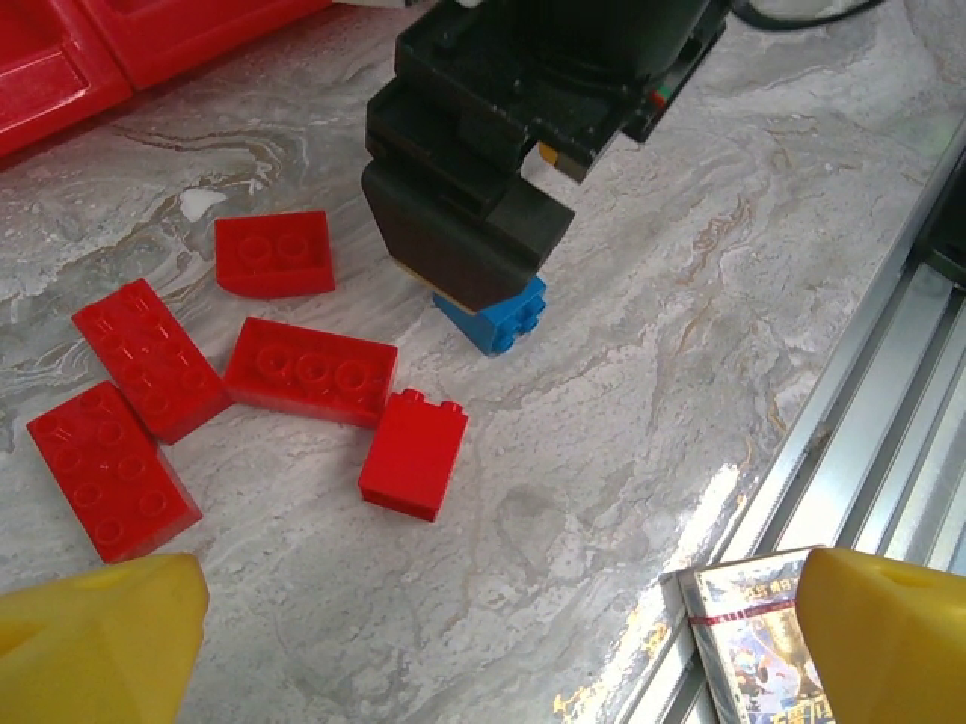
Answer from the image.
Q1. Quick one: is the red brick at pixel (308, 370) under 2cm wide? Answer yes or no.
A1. no

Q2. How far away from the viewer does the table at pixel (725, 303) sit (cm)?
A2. 30.6cm

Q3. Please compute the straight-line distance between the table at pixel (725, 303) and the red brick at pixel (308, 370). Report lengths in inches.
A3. 8.2in

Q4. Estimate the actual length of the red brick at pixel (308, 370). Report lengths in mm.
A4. 65mm

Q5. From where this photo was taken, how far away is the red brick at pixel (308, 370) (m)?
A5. 0.241m

